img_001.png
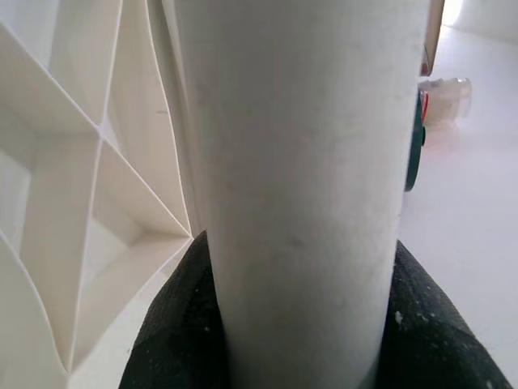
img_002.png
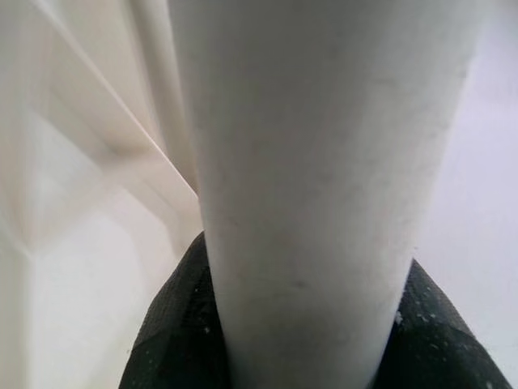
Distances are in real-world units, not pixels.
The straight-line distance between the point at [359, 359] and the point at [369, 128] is 3.8 centimetres.
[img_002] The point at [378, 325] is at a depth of 5.6 centimetres.
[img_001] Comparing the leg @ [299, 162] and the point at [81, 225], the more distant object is the point at [81, 225].
